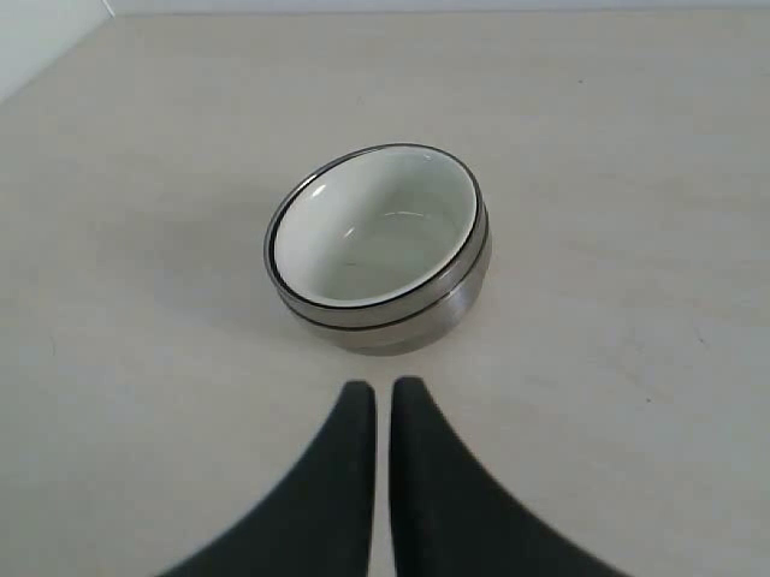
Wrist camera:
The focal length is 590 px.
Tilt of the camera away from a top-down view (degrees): 42
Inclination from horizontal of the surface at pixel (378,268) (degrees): 12
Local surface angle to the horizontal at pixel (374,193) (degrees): 81
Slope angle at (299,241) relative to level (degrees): 71
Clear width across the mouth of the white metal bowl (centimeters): 12.4
